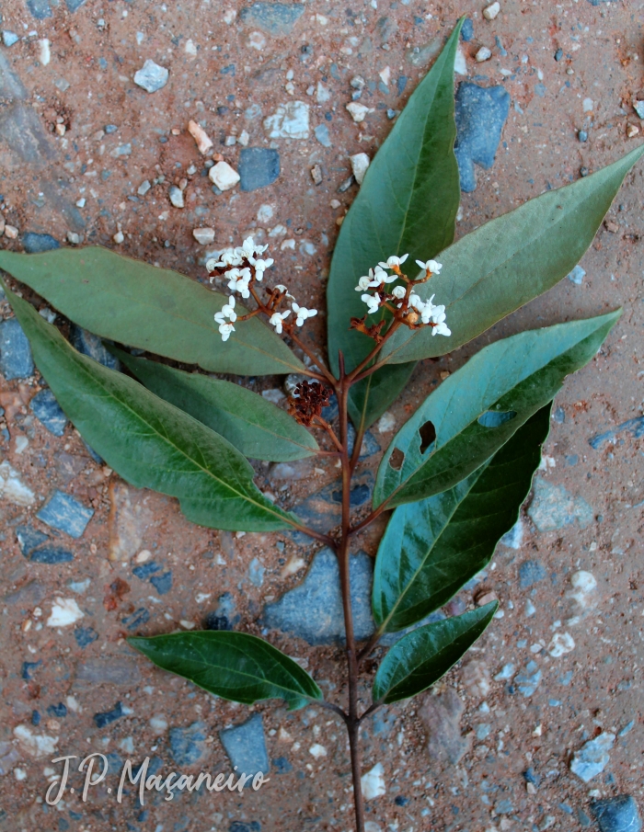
The true length of the blue gray stone near x=478, y=128, not its pixel size, is 2.8 cm.
The estimated width of the blue gray stone near x=478, y=128 is 1.2 cm.
Width-wise, the white flower cluster near x=244, y=283 comes in at 2.5 cm.
